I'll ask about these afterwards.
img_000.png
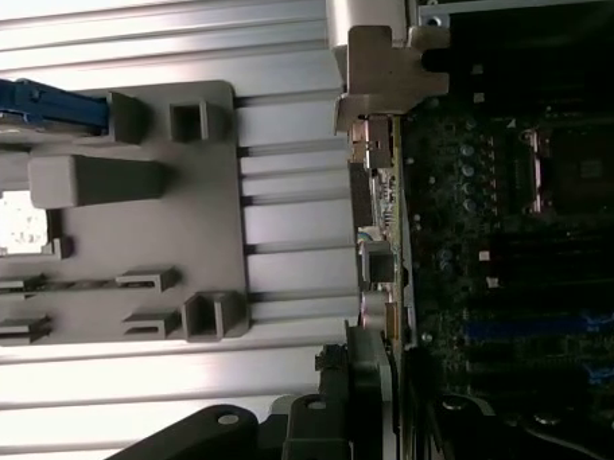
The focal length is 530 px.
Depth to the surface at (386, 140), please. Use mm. about 141 mm
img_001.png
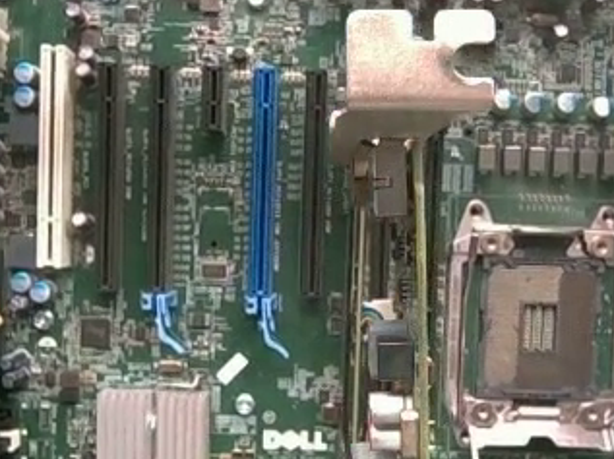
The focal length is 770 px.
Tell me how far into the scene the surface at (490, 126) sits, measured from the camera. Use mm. about 313 mm
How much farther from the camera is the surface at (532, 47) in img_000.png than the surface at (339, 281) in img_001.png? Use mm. 57 mm
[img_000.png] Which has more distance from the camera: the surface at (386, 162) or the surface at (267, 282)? the surface at (267, 282)
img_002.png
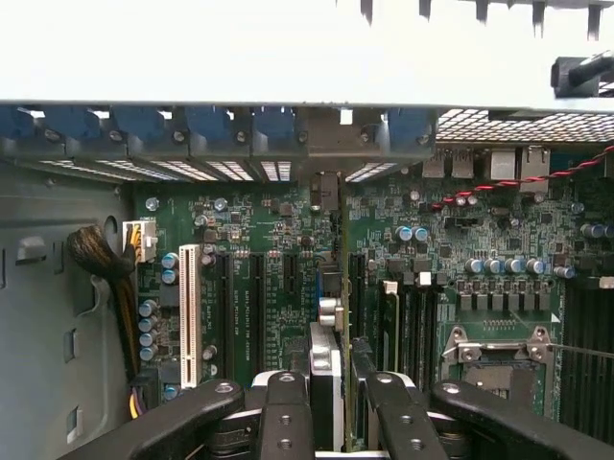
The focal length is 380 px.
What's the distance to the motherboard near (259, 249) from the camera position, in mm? about 236 mm
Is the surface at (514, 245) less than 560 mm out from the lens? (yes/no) yes
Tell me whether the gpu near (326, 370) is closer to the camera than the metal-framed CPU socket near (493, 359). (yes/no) yes
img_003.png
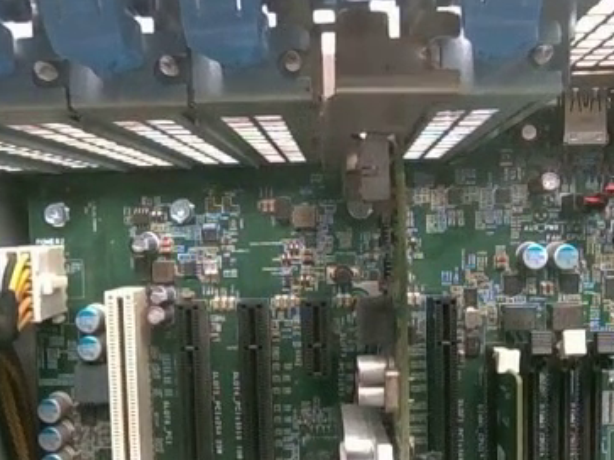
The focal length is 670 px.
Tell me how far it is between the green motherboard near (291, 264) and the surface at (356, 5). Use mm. about 122 mm
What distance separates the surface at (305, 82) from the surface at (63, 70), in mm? about 39 mm
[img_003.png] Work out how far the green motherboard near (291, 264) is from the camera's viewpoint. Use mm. about 220 mm
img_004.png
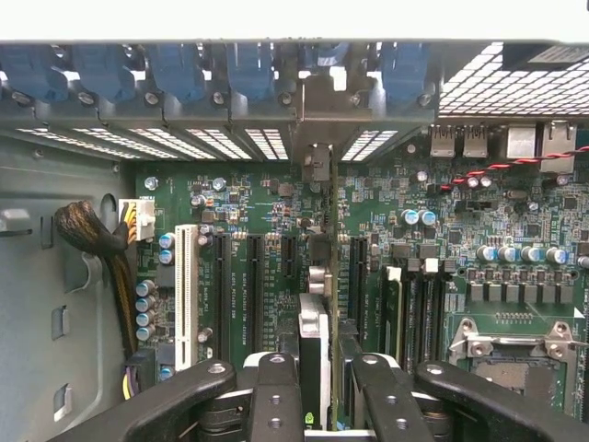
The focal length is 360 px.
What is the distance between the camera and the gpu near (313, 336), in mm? about 136 mm
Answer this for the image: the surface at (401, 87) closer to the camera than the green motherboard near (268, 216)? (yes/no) yes
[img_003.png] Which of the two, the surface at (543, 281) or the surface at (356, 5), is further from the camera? the surface at (543, 281)
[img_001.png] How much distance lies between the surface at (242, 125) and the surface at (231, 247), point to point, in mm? about 49 mm
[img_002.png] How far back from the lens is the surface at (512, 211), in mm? about 242 mm
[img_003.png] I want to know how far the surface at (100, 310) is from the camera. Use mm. about 220 mm
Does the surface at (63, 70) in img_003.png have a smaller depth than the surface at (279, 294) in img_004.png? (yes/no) yes
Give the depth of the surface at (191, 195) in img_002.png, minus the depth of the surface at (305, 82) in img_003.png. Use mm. 121 mm
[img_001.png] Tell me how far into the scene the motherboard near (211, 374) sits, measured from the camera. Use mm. about 312 mm
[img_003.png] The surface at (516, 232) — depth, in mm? about 215 mm
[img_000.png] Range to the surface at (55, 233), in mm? about 442 mm
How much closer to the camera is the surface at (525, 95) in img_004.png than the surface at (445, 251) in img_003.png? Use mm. 72 mm
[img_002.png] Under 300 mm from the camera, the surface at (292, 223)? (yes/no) yes
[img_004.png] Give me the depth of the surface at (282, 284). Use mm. about 221 mm
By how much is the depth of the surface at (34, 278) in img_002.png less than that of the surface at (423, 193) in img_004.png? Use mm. 65 mm
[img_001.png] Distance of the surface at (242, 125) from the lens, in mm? about 312 mm
